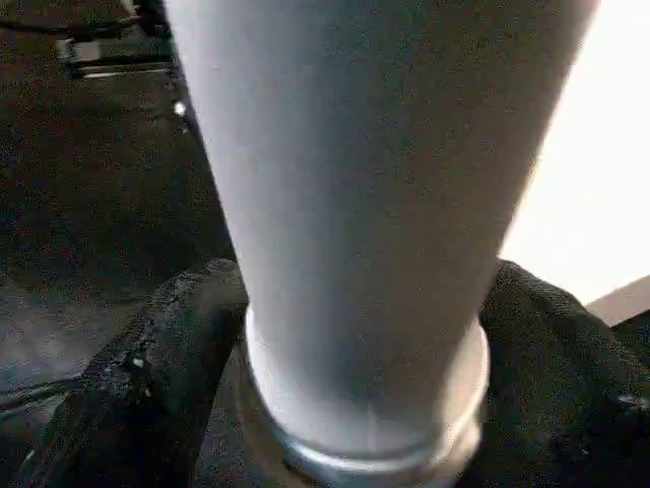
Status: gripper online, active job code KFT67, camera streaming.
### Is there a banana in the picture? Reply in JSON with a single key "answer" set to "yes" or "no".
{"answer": "no"}

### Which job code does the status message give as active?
KFT67

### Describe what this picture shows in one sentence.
A close-up view shows a smooth grey cylinder with a shiny rim at its lower end, between two dark gripper fingers, with a dark area on the left and a bright white area on the right.

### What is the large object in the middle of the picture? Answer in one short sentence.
It is a smooth, grey, tube-like cylinder.

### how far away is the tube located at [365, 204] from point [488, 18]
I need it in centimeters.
Somewhere around 2.0 centimeters.

